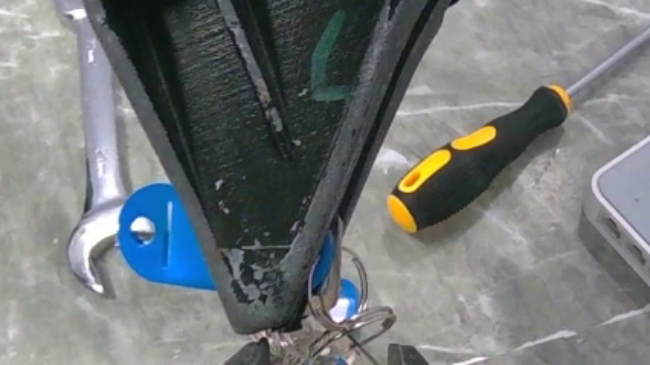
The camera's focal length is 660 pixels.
(1) If a bug swapped left and right in a detector, which object would it wrongly call the left one, the wrench at (93, 234) or the screwdriver at (435, 191)?
Solution: The screwdriver.
(2) If the gripper and the screwdriver at (435, 191) were listed in the camera's left-to-right order, would the screwdriver at (435, 191) come first?
Solution: No.
